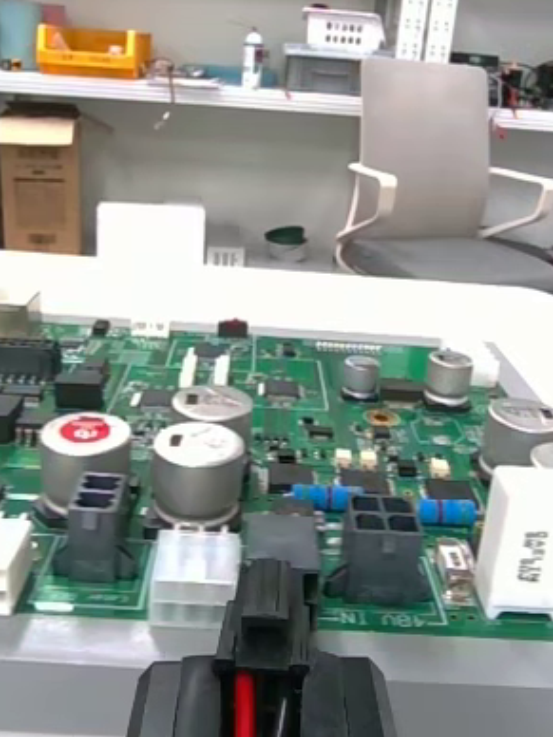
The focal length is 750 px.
Q: Camera distance of the plug at (x=263, y=623), in meters? Leave out the unit.
A: 0.11
Q: Need the camera-distance difference: the spot at pixel (x=540, y=147) minus the spot at pixel (x=67, y=92). In meters, please. Leave out the unit.
A: 0.63
Q: In this picture, how far from the camera is the spot at pixel (x=221, y=261), in meters? Leave out the unit.
A: 2.65
Q: If you measured straight from the spot at pixel (x=67, y=92) to the plug at (x=263, y=623) with a ruler, what would you get, in meters? Leave out the unit.
A: 2.41
Q: What's the distance to the spot at pixel (x=419, y=120) from the camera position, in meters? Leave out the unit.
A: 2.10
Q: From where this photo was taken, how far away is the spot at pixel (x=204, y=67), in meters? Leave out the unit.
A: 2.71
